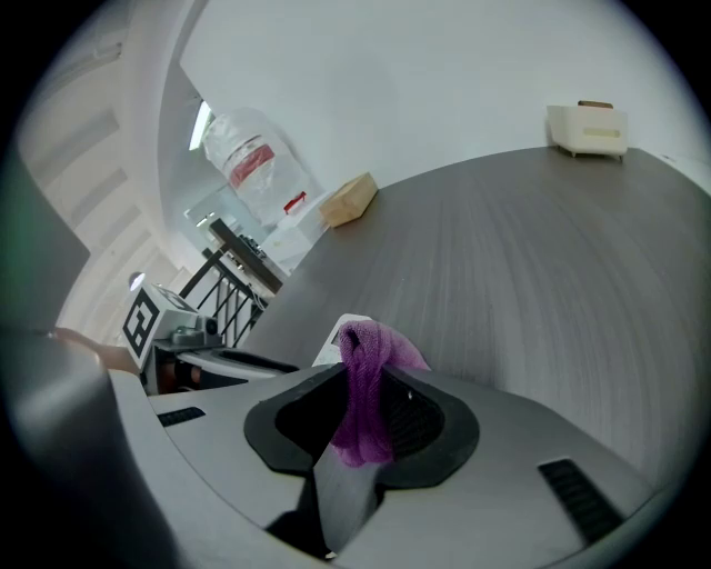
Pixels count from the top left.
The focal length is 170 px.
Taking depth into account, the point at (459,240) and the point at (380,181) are 0.50m apart.
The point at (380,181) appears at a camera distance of 0.59m.
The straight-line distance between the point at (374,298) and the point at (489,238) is 0.17m.
